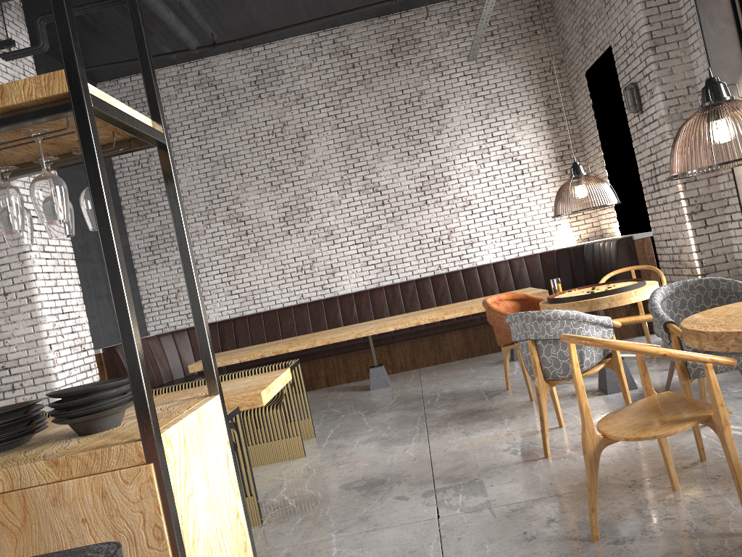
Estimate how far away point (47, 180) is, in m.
1.826
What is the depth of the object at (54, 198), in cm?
216.9
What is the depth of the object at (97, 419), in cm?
201.7
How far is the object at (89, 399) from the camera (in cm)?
201.8
